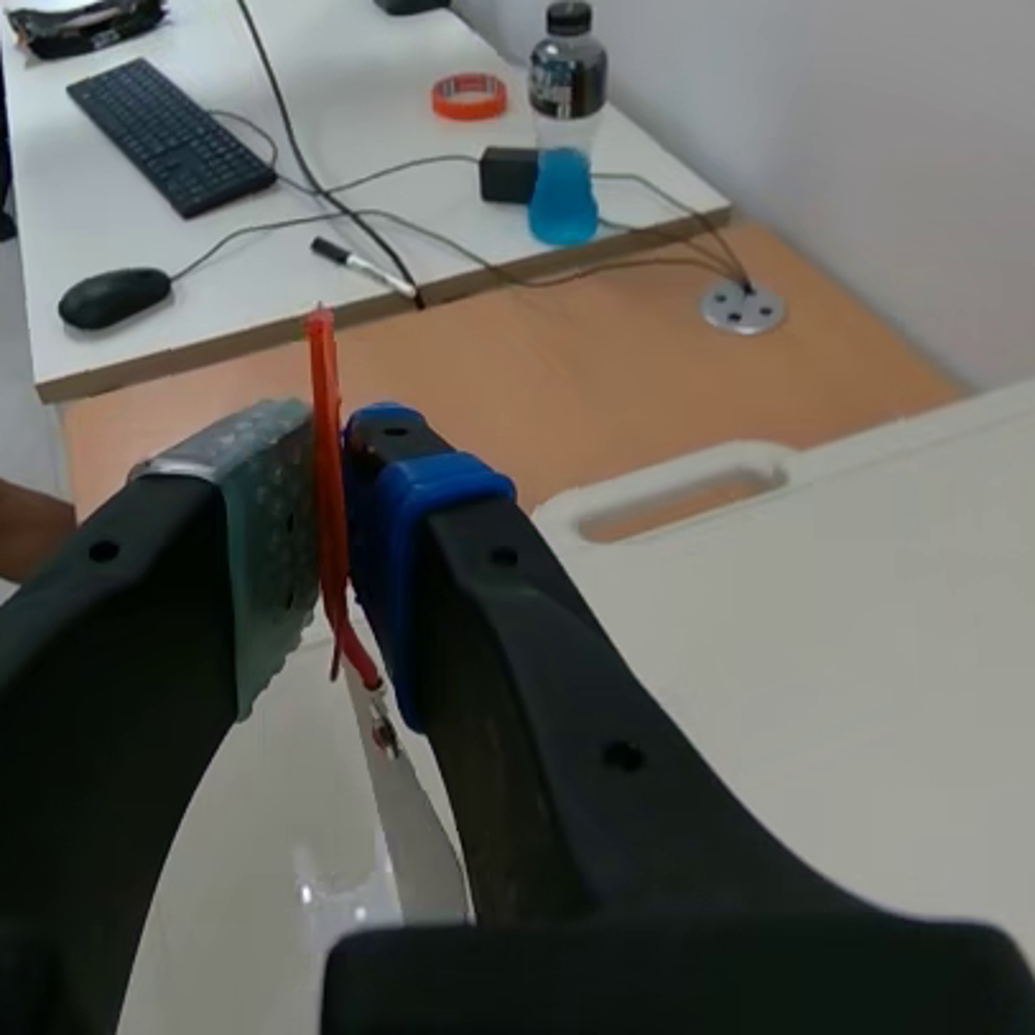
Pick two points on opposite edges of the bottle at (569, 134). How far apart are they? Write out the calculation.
Actual span ≈ 22.1 cm
Edge pixels: (569, 1), (569, 243)
Span in pixels = 243 − 1 = 242 px
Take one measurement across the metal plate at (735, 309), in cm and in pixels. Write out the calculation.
Actual span ≈ 7.2 cm
Edge pixels: (701, 302), (784, 317)
Span in pixels = √((784 − 701)² + (317 − 302)²) = 84 px
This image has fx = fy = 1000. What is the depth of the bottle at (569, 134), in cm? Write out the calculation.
Distance = focal length × actual span ÷ span in pixels = 1000 × 22.1 ÷ 242 = 91.3 cm
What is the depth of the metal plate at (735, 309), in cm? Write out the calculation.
Distance = focal length × actual span ÷ span in pixels = 1000 × 7.2 ÷ 84 = 85.7 cm
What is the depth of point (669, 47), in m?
1.055
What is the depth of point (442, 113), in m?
1.170
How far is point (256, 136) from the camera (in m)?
1.157
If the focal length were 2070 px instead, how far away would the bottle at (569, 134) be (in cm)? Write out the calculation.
Distance = focal length × actual span ÷ span in pixels = 2070 × 22.1 ÷ 242 = 189.0 cm
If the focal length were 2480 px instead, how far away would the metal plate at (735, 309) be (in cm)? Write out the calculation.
Distance = focal length × actual span ÷ span in pixels = 2480 × 7.2 ÷ 84 = 212.6 cm
